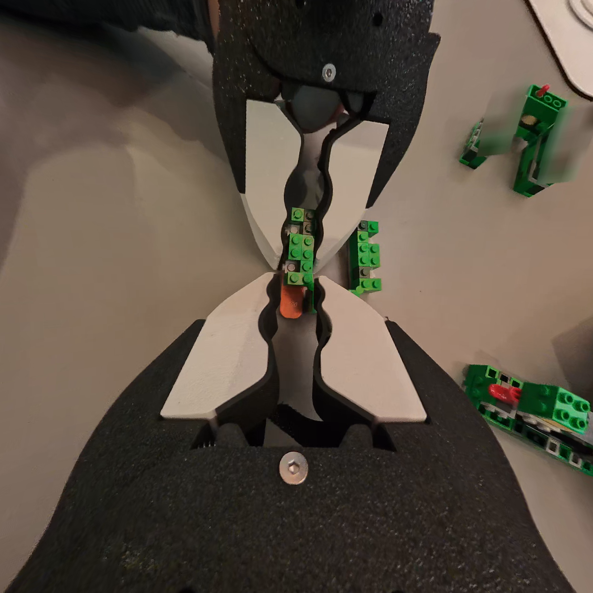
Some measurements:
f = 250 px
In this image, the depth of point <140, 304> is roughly 0.16 meters.
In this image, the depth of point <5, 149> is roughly 0.17 meters.
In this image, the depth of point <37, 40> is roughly 0.19 meters.
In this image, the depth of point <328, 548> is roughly 0.04 meters.
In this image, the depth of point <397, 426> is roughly 0.06 meters.
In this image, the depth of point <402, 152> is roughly 0.13 meters.
